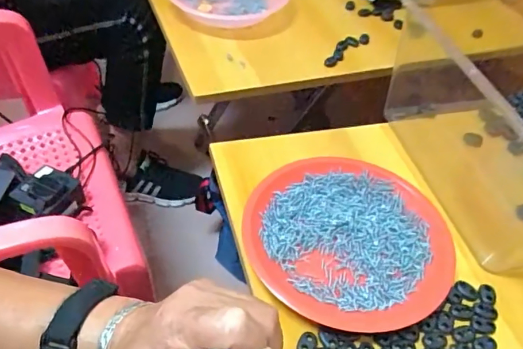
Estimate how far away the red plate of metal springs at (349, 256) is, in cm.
43.1
